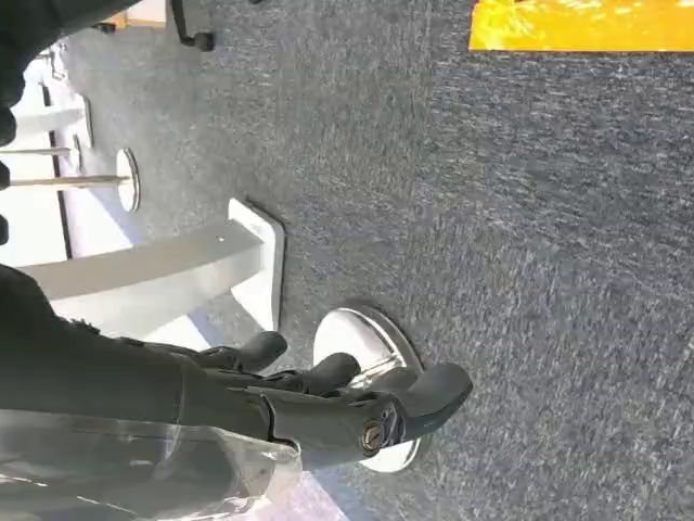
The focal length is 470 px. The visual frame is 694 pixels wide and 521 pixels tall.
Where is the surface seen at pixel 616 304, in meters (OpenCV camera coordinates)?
(0.325, 0.053, 0.583)

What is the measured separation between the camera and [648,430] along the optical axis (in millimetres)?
577

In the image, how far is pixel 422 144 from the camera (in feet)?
2.565

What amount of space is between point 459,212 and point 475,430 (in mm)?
362

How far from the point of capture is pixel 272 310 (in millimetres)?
1252

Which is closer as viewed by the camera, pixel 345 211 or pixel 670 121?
pixel 670 121

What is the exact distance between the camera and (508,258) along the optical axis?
2.259 ft

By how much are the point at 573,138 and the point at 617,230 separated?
0.124 meters

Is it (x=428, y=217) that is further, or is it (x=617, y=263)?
(x=428, y=217)

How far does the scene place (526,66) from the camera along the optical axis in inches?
24.50

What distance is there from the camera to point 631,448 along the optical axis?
1.958 feet

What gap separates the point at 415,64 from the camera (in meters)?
0.765

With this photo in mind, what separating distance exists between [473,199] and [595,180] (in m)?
0.179

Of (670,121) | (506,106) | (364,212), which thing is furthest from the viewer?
(364,212)

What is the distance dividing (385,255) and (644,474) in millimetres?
505

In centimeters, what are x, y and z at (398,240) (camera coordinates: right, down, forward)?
(9.2, -3.6, 86.3)

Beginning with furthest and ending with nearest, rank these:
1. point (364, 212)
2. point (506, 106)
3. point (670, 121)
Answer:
point (364, 212) > point (506, 106) > point (670, 121)

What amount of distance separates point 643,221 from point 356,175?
1.676 feet

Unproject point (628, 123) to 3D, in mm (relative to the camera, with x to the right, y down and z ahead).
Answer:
(314, -154, 540)

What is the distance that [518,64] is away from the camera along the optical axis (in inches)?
24.75

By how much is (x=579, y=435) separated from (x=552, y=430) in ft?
0.128

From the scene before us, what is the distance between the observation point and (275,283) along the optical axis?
122.2 centimetres

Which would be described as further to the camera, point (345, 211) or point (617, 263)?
point (345, 211)
